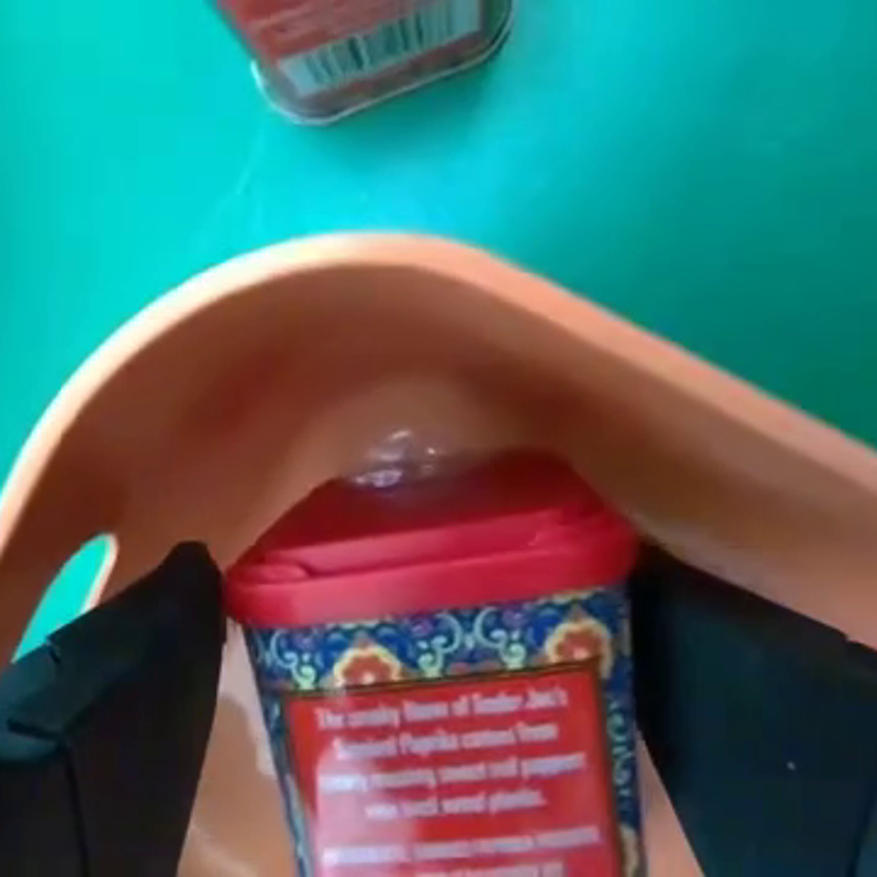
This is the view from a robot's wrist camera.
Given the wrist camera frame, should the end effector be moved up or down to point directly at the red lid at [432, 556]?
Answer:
Up
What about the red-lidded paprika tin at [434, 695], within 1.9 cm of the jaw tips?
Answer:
No
